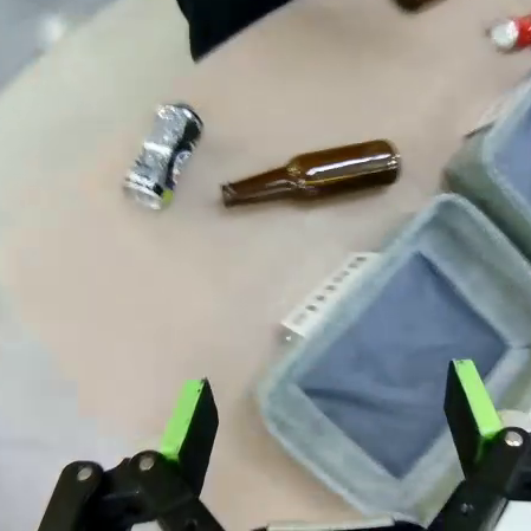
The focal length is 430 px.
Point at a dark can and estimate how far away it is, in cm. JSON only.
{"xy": [162, 156], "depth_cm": 42.3}
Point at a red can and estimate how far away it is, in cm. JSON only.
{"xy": [526, 30], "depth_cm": 51.4}
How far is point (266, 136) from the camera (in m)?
0.481
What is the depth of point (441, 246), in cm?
45.1
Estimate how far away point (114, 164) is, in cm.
46.1
